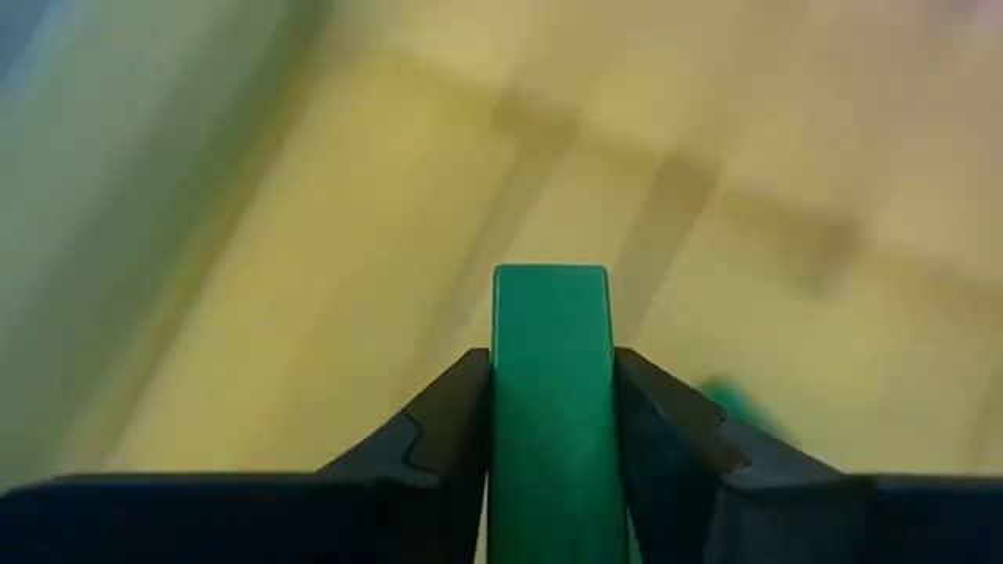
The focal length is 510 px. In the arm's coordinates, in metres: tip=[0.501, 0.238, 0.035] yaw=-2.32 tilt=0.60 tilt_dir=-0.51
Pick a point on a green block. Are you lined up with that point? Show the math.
Green block: at (549, 398)
Going straight down, the gripper lands at: (552, 375)
Offset right in the image: about 0.001 m
Offset up in the image: about -0.005 m
Image right, in the arm's axes = (cos(yaw), sin(yaw)) = (cos(-2.32), sin(-2.32)) = (-0.681, -0.732)
Image up, in the arm's axes = (-sin(yaw), cos(yaw)) = (0.732, -0.681)
Move = offset right * image right + offset up * image up = 0.001 * (-0.681, -0.732) + (-0.005) * (0.732, -0.681) = (-0.004, 0.003) m
Target = tip + move = (0.501, 0.238) + (-0.004, 0.003) = (0.497, 0.241) m
Length of the move = sqrt((-0.004)^2 + 0.003^2) = 0.005 m
Lined up (within 0.02 m)? 0.005 < 0.02, so yes
